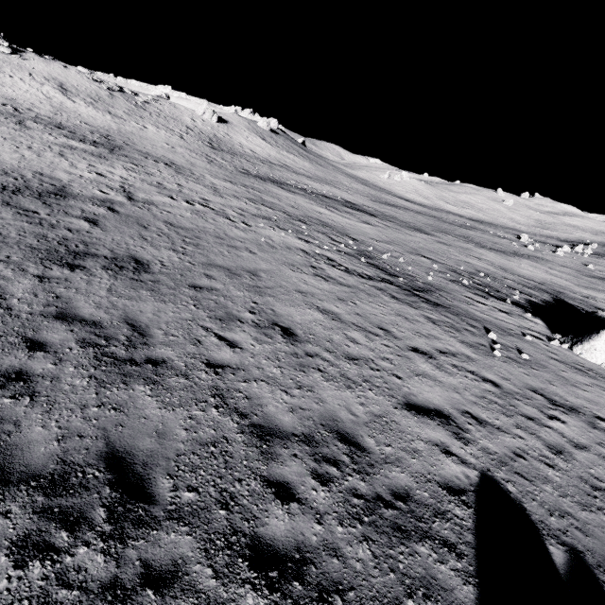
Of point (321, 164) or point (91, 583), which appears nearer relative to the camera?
point (91, 583)

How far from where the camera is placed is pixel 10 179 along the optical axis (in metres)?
14.6

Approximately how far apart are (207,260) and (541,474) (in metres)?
12.6

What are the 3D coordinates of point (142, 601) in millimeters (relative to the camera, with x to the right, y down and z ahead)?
(-1841, 3439, 3477)

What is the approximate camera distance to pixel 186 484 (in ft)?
15.6

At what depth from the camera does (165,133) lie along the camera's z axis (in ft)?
137

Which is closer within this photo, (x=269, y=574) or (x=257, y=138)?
(x=269, y=574)

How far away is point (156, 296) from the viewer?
30.5 feet

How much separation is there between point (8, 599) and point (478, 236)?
55163 millimetres

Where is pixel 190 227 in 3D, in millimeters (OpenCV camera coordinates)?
(-5769, -3870, 15578)

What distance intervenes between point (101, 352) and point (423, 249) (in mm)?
26411

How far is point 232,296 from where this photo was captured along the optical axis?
10633 millimetres

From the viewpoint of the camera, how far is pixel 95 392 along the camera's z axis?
574 cm

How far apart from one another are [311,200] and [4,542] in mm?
33085

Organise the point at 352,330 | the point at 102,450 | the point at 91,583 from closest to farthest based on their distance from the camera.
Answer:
the point at 91,583 < the point at 102,450 < the point at 352,330

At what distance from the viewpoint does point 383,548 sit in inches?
187

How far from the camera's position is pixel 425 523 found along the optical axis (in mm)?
5340

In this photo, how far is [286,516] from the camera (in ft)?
15.6

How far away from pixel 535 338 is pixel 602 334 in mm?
2519

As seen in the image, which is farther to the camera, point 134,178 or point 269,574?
point 134,178

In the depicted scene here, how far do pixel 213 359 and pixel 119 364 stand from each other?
1995mm

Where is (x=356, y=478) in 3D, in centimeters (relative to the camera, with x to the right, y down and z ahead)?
(103, 335, 575)

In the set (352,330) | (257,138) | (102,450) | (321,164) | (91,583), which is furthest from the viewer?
(321,164)
